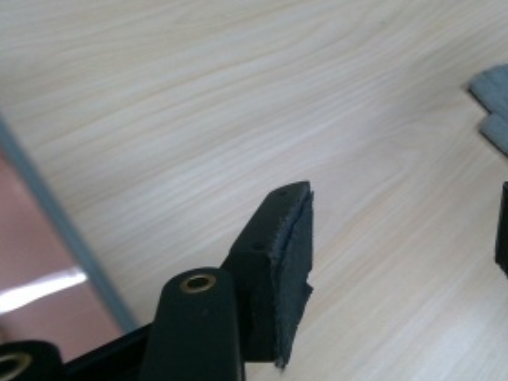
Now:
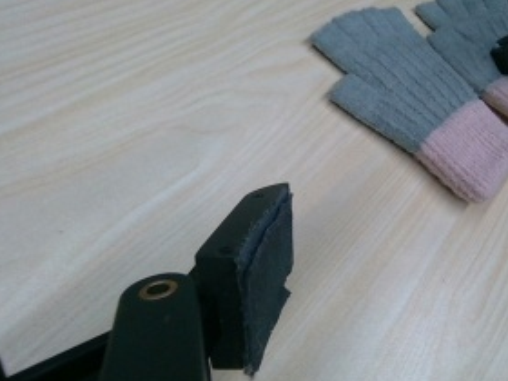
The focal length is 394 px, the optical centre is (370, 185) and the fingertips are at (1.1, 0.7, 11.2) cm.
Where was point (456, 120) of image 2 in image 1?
out of view
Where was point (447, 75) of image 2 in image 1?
out of view
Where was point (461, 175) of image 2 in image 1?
out of view
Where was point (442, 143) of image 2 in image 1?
out of view
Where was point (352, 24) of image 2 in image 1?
[497, 76]
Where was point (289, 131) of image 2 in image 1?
[453, 151]
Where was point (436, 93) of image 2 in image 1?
out of view
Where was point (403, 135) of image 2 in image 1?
out of view
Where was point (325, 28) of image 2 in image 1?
[478, 77]
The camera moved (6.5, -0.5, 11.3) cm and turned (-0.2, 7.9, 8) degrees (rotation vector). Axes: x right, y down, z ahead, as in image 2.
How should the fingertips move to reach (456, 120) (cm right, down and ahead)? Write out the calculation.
Same point in image 1: out of view, so can't triangulate
Depth by eye ~ 25.8 cm
Right of the camera = (x - centre x) * depth / focal length = (456 - 370) * 25.8 / 394 = 5.6 cm
Down from the camera = (y - centre y) * depth / focal length = (120 - 185) * 25.8 / 394 = -4.3 cm
From the fingertips = (right, down, depth) - fingertips = (5.6, -4.3, 25.8) - (1.1, 0.7, 11.2) = (4.5, -5.0, 14.6) cm
If I closed now, would that point be between the fingertips? no
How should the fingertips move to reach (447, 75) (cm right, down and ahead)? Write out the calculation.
Same point in image 1: out of view, so can't triangulate
Depth by eye ~ 28.3 cm
Right of the camera = (x - centre x) * depth / focal length = (447 - 370) * 28.3 / 394 = 5.5 cm
Down from the camera = (y - centre y) * depth / focal length = (75 - 185) * 28.3 / 394 = -7.9 cm
From the fingertips = (right, down, depth) - fingertips = (5.5, -7.9, 28.3) - (1.1, 0.7, 11.2) = (4.4, -8.6, 17.1) cm
If I closed now, would that point be between the fingertips? no
